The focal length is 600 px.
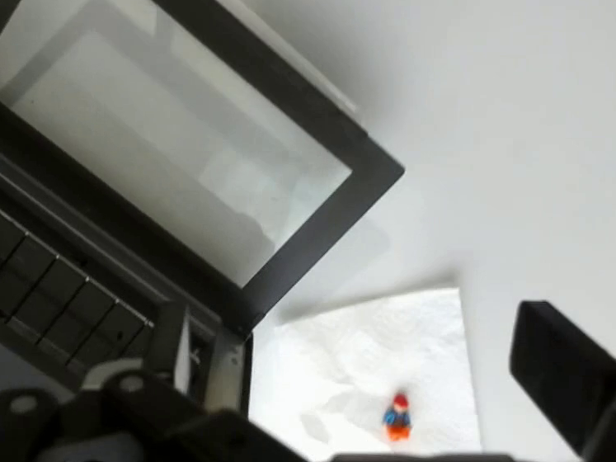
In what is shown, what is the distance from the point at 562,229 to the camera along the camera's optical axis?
508 millimetres

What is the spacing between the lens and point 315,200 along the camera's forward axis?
18.88 inches

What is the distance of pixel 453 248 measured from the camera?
50.4 centimetres

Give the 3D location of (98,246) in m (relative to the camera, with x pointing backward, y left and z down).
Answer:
(-0.434, 0.155, 0.011)

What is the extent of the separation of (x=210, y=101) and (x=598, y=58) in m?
0.288

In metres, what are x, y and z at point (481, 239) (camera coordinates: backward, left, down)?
(-0.504, -0.138, 0.007)

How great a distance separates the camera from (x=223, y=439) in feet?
0.295

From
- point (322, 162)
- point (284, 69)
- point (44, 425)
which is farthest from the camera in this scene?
point (322, 162)

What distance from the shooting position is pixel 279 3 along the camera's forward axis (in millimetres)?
448

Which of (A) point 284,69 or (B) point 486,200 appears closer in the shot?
(A) point 284,69

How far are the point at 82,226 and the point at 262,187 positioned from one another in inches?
5.54

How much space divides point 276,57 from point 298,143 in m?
0.086

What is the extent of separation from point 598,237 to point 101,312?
0.393m

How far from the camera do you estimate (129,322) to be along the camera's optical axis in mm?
433

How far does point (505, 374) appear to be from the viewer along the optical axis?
1.755ft

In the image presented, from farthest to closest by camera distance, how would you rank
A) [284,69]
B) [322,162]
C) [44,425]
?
[322,162], [284,69], [44,425]

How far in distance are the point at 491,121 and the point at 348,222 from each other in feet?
0.469

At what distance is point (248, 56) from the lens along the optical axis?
0.393 metres

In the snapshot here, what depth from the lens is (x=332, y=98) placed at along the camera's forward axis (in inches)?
16.95

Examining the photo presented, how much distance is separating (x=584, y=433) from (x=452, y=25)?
384 millimetres

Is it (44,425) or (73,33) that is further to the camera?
(73,33)

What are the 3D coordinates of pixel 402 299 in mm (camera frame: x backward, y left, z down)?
(-509, -77, 56)
